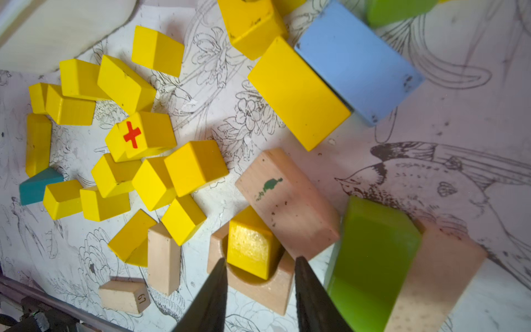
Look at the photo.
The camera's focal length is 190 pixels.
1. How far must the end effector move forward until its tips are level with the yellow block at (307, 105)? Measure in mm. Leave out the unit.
48
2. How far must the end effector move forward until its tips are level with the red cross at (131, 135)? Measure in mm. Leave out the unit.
81
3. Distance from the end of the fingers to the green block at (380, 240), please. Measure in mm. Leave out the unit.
58
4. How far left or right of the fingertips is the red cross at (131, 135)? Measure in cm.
10.5 left
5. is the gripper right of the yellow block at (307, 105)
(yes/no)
No.
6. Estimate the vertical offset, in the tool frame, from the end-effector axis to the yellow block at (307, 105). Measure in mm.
67 up
